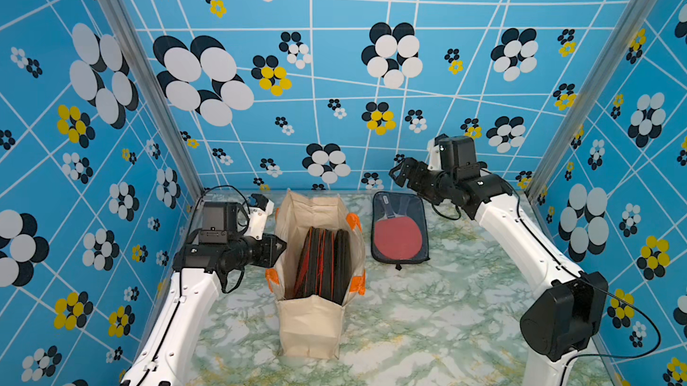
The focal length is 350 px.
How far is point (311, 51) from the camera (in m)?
0.900
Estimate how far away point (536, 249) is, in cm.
53.1
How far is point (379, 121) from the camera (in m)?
1.064
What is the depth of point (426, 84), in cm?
96.4
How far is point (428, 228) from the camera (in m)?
1.112
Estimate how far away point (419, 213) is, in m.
1.137
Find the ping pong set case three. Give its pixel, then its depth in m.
(325, 237), 0.901 m
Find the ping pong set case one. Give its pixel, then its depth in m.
(399, 236), 1.080 m
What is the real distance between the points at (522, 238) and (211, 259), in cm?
49.0
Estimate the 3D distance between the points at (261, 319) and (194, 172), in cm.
58.4
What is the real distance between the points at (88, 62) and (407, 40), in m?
0.725
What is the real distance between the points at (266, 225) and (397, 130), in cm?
57.3
